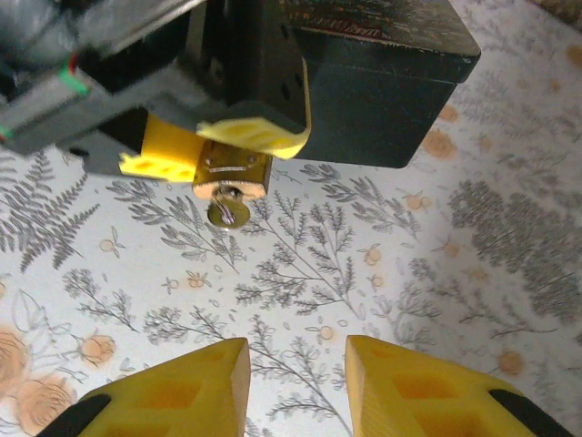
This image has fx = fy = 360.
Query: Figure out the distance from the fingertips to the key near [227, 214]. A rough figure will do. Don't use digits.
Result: Six centimetres
